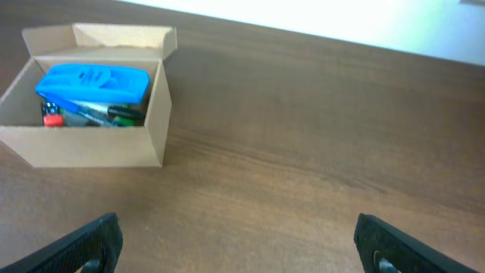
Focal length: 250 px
1. To get the box at <93, 152> to the blue case at <74, 82>, which way does it have to go in the frame: down or up?
up
2. Right or left? Which way must the box at <93, 152> be moved for it to appear horizontally centred in the photo?
right
3. Would the fingertips overshoot the blue case at <74, 82> if the gripper advanced 50 centimetres?
yep
4. If the goal is clearance from the blue case at <74, 82>, is the correct sideways move for the gripper right or left?
right
